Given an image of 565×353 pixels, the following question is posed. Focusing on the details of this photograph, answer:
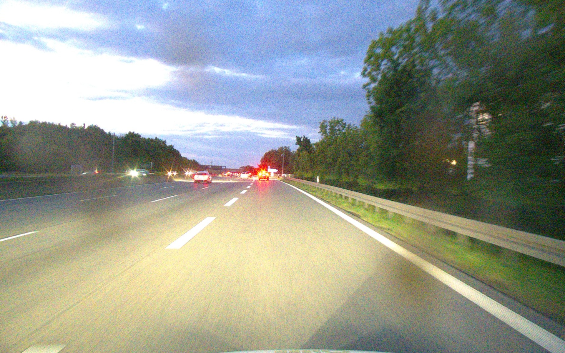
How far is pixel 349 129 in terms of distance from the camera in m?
55.9

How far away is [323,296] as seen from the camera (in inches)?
235

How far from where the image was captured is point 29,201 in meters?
22.7

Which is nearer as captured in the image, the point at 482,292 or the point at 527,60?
the point at 482,292

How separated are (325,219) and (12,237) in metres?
8.98

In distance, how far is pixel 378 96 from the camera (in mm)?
25484

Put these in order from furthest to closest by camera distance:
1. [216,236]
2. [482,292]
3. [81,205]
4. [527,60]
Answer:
[81,205]
[527,60]
[216,236]
[482,292]

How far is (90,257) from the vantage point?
8.44m

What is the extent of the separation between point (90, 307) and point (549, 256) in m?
5.72

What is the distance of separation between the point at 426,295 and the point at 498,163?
9.20 metres

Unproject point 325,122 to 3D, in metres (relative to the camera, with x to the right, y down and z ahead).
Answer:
(5.37, -6.96, 67.40)

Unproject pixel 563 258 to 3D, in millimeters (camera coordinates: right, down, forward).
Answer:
(3473, 1018, 5966)

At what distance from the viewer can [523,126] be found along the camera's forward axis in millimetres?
13169

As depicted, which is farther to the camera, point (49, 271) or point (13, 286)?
point (49, 271)

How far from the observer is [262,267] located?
7789 millimetres

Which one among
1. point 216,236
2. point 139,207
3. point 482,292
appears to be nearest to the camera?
point 482,292

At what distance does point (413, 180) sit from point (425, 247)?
51.1ft

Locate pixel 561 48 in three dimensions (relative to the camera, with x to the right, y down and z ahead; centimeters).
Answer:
(644, -281, 1116)

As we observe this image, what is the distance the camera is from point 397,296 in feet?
19.9

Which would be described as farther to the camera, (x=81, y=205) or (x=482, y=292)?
(x=81, y=205)

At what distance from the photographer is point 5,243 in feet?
32.3

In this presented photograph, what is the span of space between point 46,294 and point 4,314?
0.88 m

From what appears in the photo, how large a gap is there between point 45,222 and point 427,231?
10.9m
